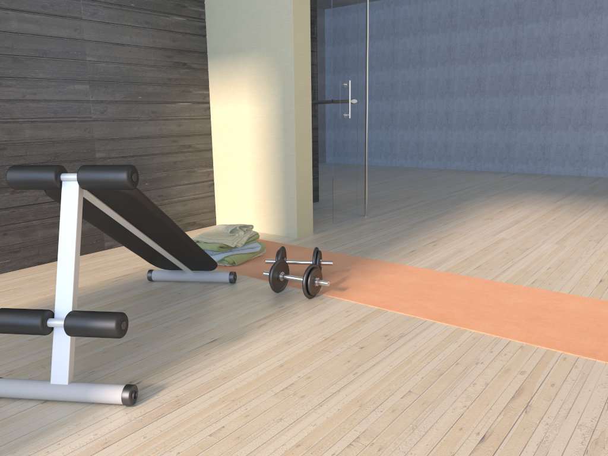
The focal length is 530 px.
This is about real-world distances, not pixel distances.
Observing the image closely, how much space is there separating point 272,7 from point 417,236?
1950mm

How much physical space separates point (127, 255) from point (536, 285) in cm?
252

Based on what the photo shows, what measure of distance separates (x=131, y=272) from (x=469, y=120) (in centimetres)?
657

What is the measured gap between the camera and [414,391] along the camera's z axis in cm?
174

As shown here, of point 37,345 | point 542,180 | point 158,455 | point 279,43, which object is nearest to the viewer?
point 158,455

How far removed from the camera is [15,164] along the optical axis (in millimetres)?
3137

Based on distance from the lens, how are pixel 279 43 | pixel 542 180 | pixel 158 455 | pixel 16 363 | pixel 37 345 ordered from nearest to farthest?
pixel 158 455 < pixel 16 363 < pixel 37 345 < pixel 279 43 < pixel 542 180

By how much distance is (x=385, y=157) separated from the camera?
30.5 feet

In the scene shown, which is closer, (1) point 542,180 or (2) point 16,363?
(2) point 16,363

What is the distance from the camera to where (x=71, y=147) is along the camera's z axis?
3.40m

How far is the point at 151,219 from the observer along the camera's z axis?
208 centimetres

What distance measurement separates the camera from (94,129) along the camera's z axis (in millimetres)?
3504

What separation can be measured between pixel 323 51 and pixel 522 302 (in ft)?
10.0

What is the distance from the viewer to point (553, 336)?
2.13 m

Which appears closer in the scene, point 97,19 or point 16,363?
point 16,363

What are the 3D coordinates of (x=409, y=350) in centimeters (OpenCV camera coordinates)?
(41, 47, 204)

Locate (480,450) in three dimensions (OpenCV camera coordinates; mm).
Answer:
(477, 604, 1427)

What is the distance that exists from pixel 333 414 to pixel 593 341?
3.81 ft

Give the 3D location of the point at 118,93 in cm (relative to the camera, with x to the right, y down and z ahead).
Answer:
(-127, -92, 361)

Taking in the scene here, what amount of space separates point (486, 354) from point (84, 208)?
1617mm

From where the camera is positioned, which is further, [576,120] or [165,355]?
[576,120]

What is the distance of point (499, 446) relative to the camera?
1.45 m

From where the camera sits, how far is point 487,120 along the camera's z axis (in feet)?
26.5
